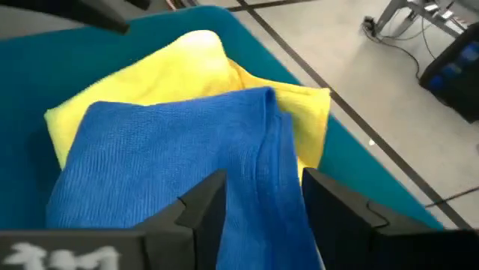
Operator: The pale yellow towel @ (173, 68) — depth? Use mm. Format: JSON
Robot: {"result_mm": 186}
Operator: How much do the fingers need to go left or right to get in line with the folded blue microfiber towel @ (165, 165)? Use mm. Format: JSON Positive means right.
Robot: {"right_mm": -54}
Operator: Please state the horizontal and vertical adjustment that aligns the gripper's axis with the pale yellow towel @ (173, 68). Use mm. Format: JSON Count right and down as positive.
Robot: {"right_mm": -62, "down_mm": -39}
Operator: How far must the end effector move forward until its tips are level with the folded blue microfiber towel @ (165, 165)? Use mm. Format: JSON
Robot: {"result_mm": 30}
